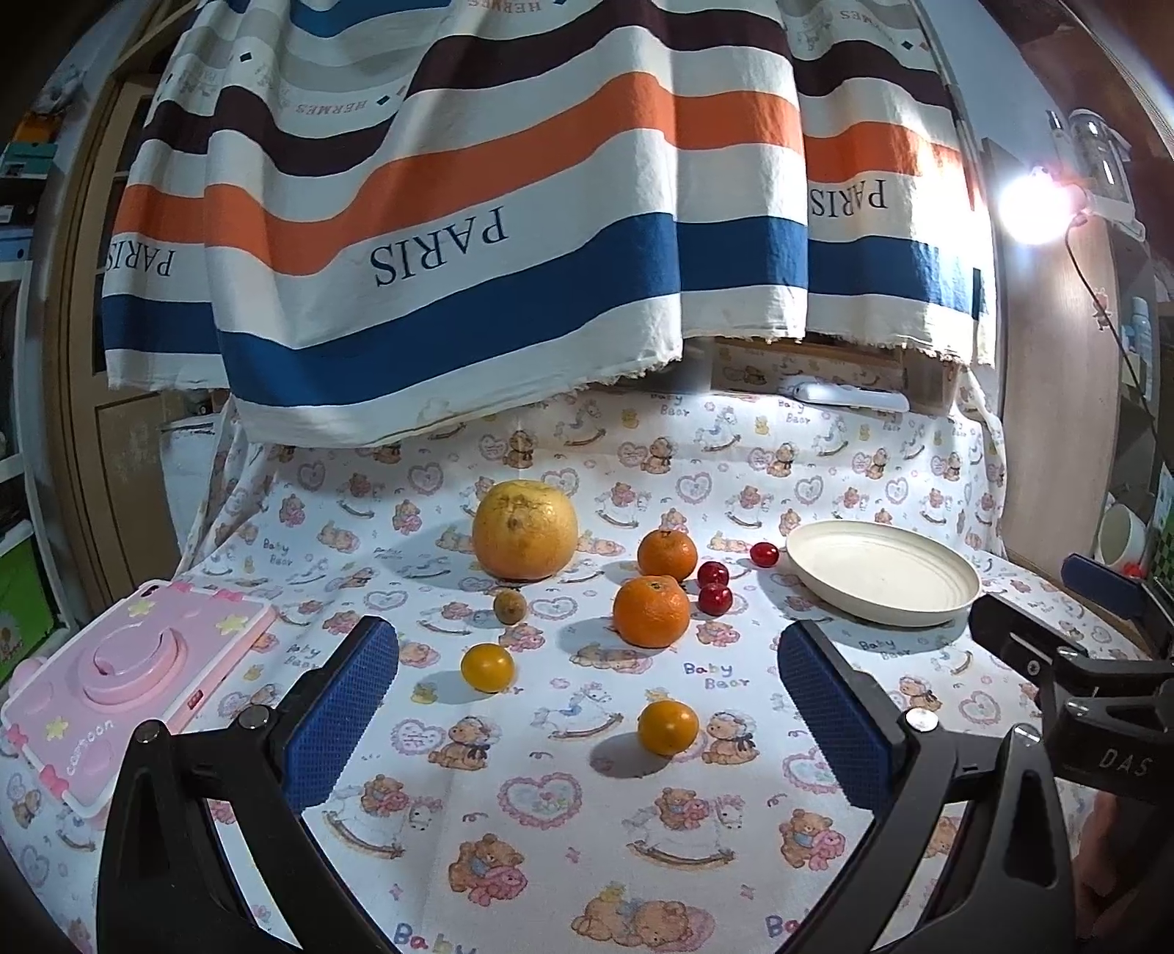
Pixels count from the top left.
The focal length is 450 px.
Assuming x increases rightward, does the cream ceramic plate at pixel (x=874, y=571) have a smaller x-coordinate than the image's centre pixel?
No.

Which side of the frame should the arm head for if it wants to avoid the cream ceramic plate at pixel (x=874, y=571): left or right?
Left.

